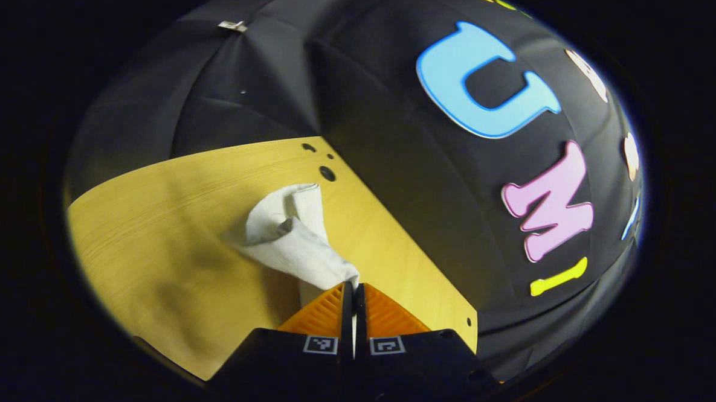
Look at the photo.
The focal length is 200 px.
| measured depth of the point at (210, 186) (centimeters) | 23.2 |
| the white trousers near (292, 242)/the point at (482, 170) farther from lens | point at (482, 170) |
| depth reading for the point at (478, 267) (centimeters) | 53.9 |
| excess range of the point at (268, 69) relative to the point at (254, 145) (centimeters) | 5.8 |
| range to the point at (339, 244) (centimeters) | 37.6 |
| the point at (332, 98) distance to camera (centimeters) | 50.4 |
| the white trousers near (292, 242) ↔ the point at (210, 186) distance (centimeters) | 20.8 |
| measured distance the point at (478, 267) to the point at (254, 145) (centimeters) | 77.4 |
